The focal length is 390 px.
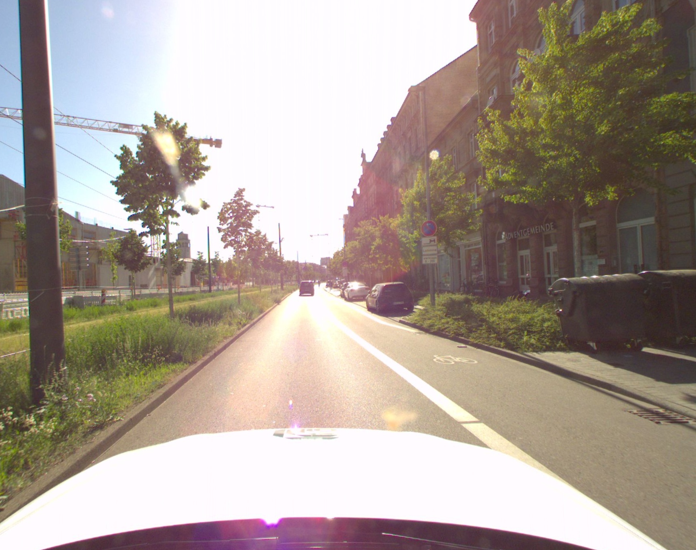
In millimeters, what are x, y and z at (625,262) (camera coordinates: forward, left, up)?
(15358, -9724, 426)

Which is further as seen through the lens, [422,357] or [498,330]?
[498,330]

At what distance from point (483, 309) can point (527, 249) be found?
39.0ft

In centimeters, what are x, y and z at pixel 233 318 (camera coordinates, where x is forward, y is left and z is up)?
(1476, 453, -166)

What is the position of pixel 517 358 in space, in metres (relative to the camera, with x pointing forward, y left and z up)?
(8.04, -3.21, -1.60)

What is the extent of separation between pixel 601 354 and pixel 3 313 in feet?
71.4

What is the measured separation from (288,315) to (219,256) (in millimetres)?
42747

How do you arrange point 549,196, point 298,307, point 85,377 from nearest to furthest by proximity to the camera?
1. point 85,377
2. point 549,196
3. point 298,307

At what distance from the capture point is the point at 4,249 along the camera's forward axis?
132ft

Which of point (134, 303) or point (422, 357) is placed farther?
point (134, 303)

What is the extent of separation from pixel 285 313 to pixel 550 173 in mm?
12739

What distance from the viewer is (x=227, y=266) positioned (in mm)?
67072

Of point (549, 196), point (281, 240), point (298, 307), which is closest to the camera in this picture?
point (549, 196)

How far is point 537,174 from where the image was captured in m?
10.5

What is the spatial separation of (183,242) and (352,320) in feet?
26.8

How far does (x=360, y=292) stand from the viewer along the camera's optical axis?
31182 mm

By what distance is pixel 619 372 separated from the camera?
6.37m

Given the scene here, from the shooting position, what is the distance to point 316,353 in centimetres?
858

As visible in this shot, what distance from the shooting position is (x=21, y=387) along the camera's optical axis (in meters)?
3.76

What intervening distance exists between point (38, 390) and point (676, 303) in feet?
33.5

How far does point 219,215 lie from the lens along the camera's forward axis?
1857 cm

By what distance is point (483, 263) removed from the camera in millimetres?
25737

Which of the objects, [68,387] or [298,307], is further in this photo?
[298,307]
